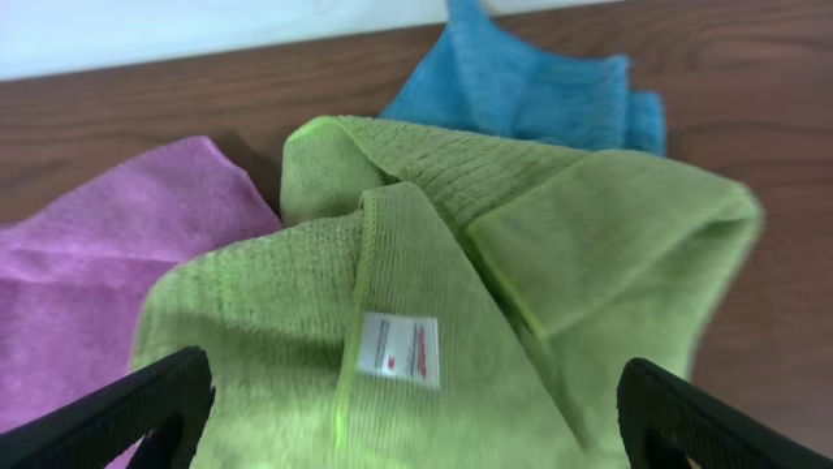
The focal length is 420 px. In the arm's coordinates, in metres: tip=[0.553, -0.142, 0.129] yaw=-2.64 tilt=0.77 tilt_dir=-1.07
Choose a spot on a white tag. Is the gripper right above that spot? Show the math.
White tag: pixel (400, 338)
Where the gripper would land: (412, 385)
Gap right in the picture ≈ -0.005 m
Gap up in the picture ≈ 0.016 m
Picture right, in the arm's axes = (cos(yaw), sin(yaw)) = (cos(-2.64), sin(-2.64)) = (-0.877, -0.481)
Picture up, in the arm's axes = (-sin(yaw), cos(yaw)) = (0.481, -0.877)
Move = gap right * picture right + gap up * picture up = -0.005 * (-0.877, -0.481) + 0.016 * (0.481, -0.877) = (0.012, -0.012) m
New position = tip + move = (0.553, -0.142) + (0.012, -0.012) = (0.565, -0.154) m
Length of the move = sqrt(0.012^2 + (-0.012)^2) = 0.017 m
Lined up (within 0.02 m)? 0.017 < 0.02, so yes
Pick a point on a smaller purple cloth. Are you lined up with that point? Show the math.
Smaller purple cloth: pixel (175, 203)
Where the gripper would land: (412, 385)
Gap right in the picture ≈ -0.117 m
Gap up in the picture ≈ 0.081 m
Picture right, in the arm's axes = (cos(yaw), sin(yaw)) = (cos(-2.64), sin(-2.64)) = (-0.877, -0.481)
Picture up, in the arm's axes = (-sin(yaw), cos(yaw)) = (0.481, -0.877)
Move = gap right * picture right + gap up * picture up = -0.117 * (-0.877, -0.481) + 0.081 * (0.481, -0.877) = (0.142, -0.015) m
New position = tip + move = (0.553, -0.142) + (0.142, -0.015) = (0.695, -0.157) m
Length of the move = sqrt(0.142^2 + (-0.015)^2) = 0.143 m
Lined up (within 0.02 m)? 0.143 >= 0.02, so no
